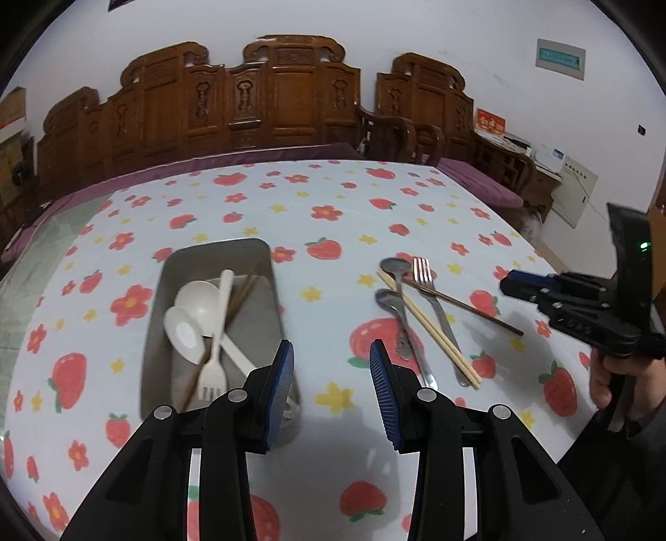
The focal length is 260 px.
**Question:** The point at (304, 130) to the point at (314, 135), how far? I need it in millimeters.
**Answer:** Approximately 62 mm

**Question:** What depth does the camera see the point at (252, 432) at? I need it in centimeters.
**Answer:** Approximately 6.6 cm

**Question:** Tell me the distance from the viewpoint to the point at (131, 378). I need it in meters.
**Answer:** Approximately 0.189 m

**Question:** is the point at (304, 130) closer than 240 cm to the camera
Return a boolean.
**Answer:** True

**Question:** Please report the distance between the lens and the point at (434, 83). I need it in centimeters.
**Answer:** Approximately 109.8 cm

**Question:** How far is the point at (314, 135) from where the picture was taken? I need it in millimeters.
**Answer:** Approximately 1155 mm

